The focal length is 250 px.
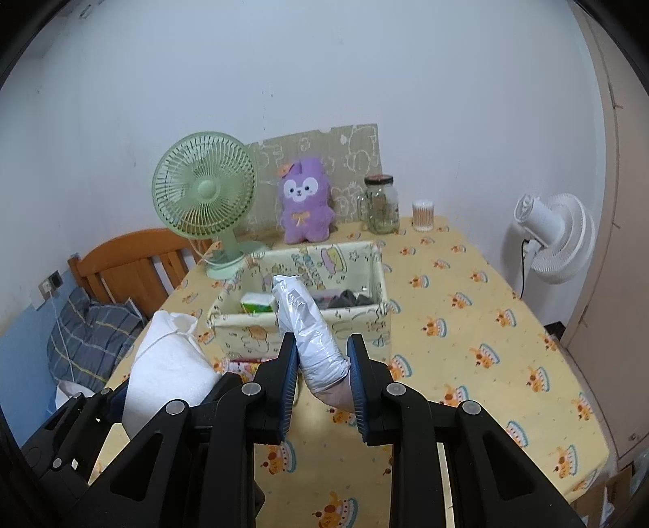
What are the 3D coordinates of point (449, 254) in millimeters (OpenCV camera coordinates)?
(264, -49, 474)

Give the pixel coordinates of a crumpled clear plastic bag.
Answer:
(312, 333)

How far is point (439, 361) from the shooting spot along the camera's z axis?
0.878 feet

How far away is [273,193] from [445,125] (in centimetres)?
54.1

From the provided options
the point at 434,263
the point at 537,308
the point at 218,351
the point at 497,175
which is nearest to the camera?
the point at 218,351

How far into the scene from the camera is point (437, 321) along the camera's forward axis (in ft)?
1.062

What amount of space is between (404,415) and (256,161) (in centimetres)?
71.4

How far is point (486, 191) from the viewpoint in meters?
0.630

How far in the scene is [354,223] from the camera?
0.705m

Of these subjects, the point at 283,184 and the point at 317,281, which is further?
the point at 283,184

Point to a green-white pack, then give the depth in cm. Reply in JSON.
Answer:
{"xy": [258, 303], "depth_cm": 29.9}

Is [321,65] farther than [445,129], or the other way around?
[445,129]

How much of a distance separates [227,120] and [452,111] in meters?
0.639

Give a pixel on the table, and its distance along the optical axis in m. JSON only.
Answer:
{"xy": [467, 325], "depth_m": 0.305}

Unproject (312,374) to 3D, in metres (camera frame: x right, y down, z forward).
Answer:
(-0.005, 0.043, 0.107)

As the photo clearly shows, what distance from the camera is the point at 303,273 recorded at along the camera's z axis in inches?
14.89

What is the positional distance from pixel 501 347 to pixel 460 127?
2.022 ft

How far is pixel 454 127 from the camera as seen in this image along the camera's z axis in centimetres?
54.4

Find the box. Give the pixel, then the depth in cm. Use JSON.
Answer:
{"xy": [243, 331], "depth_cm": 25.3}

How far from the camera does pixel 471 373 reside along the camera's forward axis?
23.9cm

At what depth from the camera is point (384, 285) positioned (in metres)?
0.253

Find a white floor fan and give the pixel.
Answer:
[556, 240]
